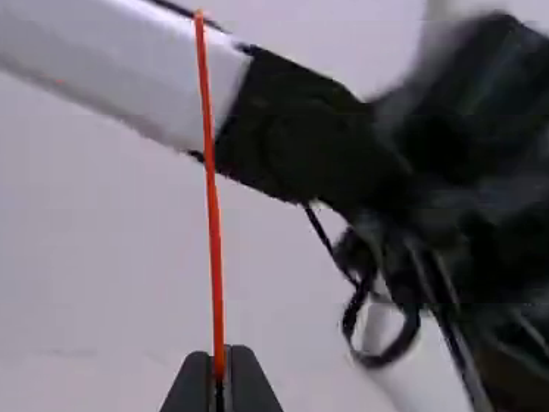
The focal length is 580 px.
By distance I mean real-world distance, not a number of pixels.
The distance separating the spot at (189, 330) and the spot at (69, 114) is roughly 36.4 centimeters.
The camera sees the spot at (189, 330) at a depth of 87.3 centimeters.
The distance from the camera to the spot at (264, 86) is 24.2 centimeters.
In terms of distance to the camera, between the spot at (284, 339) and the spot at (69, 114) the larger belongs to the spot at (284, 339).
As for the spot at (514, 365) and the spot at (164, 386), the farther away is the spot at (164, 386).
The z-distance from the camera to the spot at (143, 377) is 80.6 centimeters.
